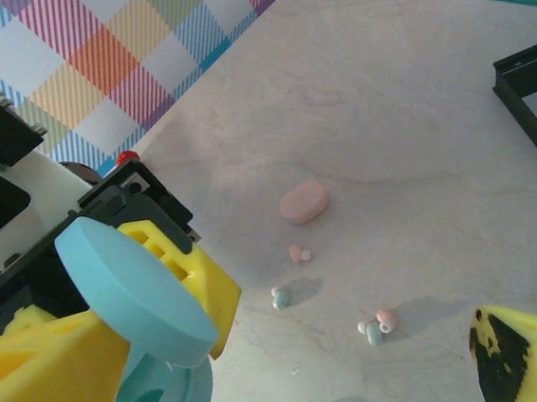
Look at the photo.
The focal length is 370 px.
Q: How far ahead of your fingertips is the pink bud at pixel [384, 318], counting only the way the gripper faces, in millimeters? Answer in JSON.
A: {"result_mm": 196}
Q: Still short of the pink case at pixel [304, 202] after the jaws advance 150 millimetres straight ahead? Answer in JSON.
A: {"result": true}
Q: How far left or right should I steer the arm to line up with the pink case at pixel [304, 202], in millimeters? Answer in JSON. Use signs: + is right.
A: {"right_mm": 11}
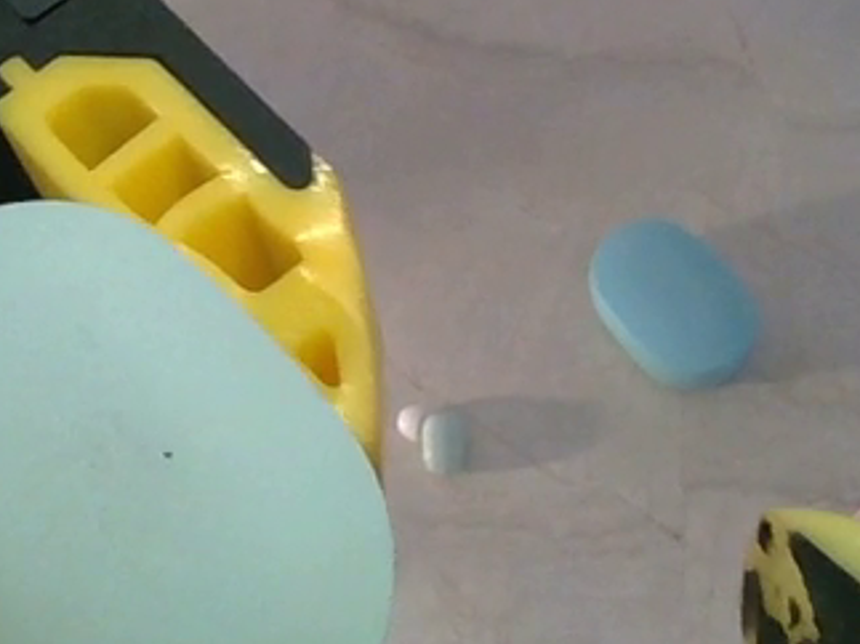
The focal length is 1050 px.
Q: How far ahead of your fingertips is the blue case at pixel [674, 302], counting only the way the gripper faces, in millimeters? Answer in JSON.
A: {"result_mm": 222}
Q: How far left or right should I steer the arm to line up with the blue case at pixel [674, 302], in millimeters? Answer in JSON. Count right as positive.
A: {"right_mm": 124}
